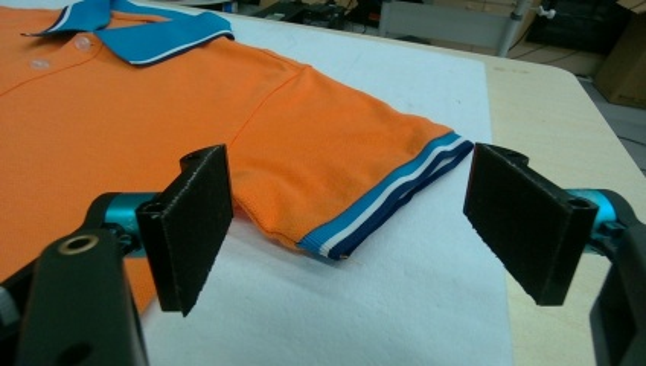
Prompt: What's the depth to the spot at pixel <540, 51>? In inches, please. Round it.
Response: 79 in

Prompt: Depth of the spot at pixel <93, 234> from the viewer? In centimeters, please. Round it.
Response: 7 cm

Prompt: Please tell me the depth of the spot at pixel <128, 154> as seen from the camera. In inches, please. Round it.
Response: 8 in

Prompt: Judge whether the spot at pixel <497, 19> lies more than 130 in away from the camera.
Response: no

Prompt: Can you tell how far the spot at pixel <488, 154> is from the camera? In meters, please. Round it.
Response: 0.09 m

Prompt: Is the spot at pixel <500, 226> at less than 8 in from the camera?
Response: yes

